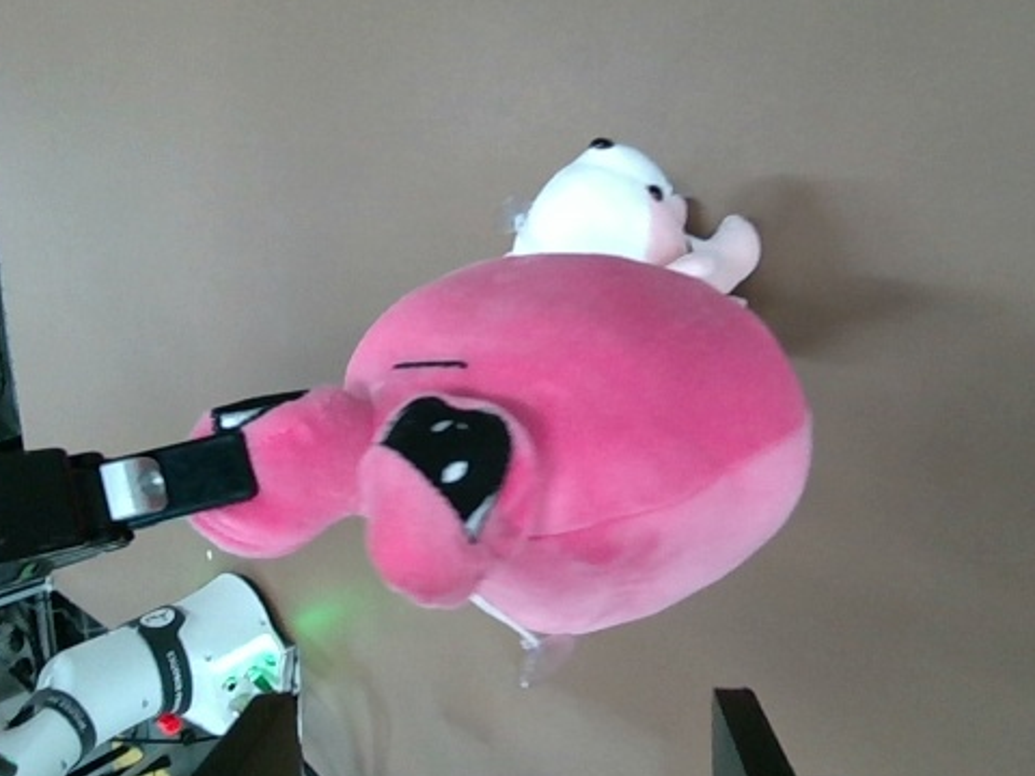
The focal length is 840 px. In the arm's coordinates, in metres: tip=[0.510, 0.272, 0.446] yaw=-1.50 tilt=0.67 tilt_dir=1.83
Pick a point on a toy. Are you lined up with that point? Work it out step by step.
Toy: pixel (600, 430)
Where the gripper would land, going straight down: (985, 372)
Offset right in the image: about -0.032 m
Offset up in the image: about 0.036 m (measured parallel to the ground, though from here the point appears below the landing spot)
Image right, in the arm's axes = (cos(yaw), sin(yaw)) = (cos(-1.50), sin(-1.50)) = (0.071, -0.997)
Image up, in the arm's axes = (-sin(yaw), cos(yaw)) = (0.997, 0.071)
Move = offset right * image right + offset up * image up = -0.032 * (0.071, -0.997) + 0.036 * (0.997, 0.071) = (0.034, 0.034) m
Target = tip + move = (0.510, 0.272) + (0.034, 0.034) = (0.544, 0.306) m
Distance to move = sqrt(0.034^2 + 0.034^2) = 0.048 m
Lined up (within 0.02 m)? 0.048 >= 0.02, so no
